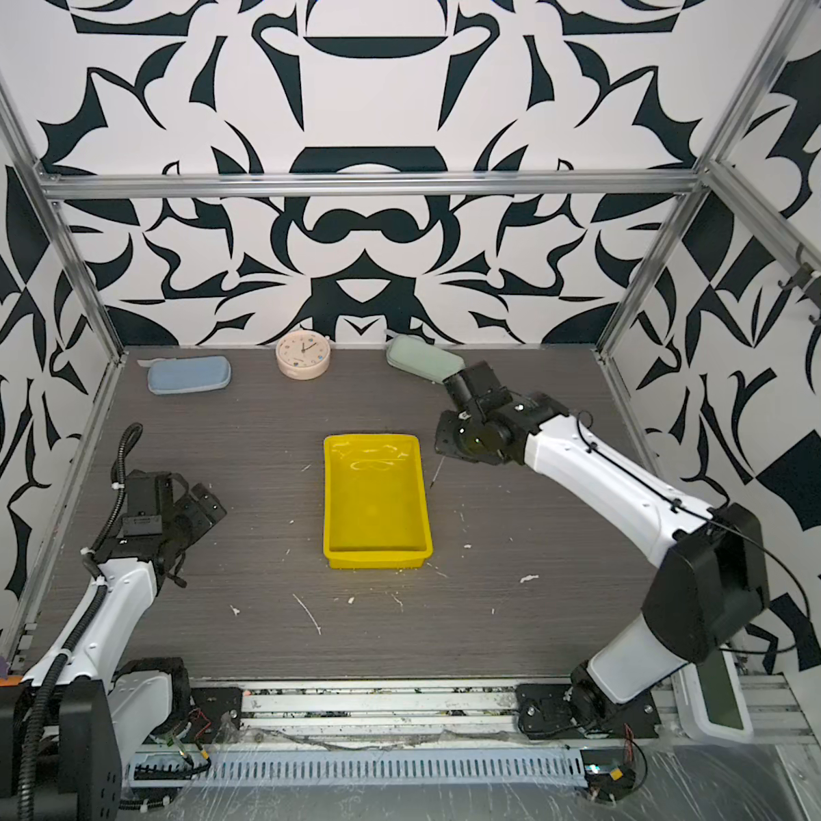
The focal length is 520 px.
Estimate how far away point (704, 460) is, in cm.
95.1
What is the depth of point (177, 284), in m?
1.14
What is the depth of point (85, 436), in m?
1.14
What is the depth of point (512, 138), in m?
0.91
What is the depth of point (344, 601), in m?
0.86
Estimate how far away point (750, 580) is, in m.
0.46
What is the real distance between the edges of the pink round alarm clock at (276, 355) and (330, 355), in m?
0.12
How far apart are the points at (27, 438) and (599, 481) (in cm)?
93.8
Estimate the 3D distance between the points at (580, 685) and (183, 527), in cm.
58.2
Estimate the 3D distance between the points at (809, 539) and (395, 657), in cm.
55.1
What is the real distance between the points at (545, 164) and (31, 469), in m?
1.10
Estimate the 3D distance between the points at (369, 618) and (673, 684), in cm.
46.3
